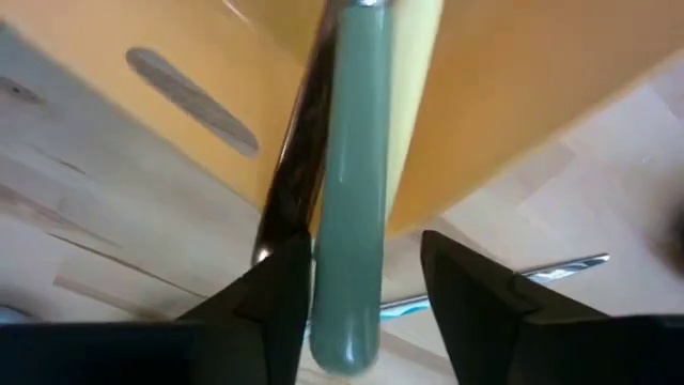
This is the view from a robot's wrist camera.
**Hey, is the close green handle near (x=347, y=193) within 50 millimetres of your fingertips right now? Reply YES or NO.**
YES

